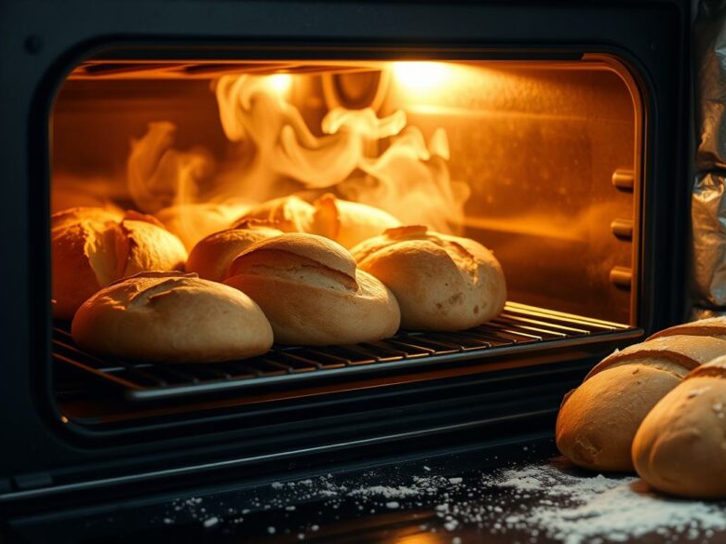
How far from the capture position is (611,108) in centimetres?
154

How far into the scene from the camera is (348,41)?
1237 mm

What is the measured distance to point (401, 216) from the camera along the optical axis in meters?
1.91

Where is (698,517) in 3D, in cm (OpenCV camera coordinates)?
(29, 22, 106)

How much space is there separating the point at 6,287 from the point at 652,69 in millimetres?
777

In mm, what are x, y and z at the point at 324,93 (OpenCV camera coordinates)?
(-61, -284, 1939)

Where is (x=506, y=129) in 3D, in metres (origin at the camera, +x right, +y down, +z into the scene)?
(0.20, -0.20, 1.72)

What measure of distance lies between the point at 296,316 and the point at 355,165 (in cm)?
62

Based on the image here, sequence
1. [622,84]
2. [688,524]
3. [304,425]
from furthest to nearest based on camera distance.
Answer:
[622,84]
[304,425]
[688,524]

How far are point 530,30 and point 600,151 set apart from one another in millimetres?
291

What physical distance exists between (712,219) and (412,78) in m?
0.59

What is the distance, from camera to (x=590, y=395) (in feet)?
3.98

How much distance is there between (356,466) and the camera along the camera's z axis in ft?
4.16

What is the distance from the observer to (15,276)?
111cm

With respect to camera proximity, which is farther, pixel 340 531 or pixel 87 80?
pixel 87 80

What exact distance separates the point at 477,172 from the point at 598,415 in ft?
2.22

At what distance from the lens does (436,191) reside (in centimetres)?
188

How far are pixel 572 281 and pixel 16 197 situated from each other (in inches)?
32.2

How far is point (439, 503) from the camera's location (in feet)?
3.75

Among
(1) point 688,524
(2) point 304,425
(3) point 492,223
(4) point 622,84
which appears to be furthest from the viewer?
(3) point 492,223

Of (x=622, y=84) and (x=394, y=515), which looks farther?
(x=622, y=84)

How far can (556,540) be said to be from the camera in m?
1.02
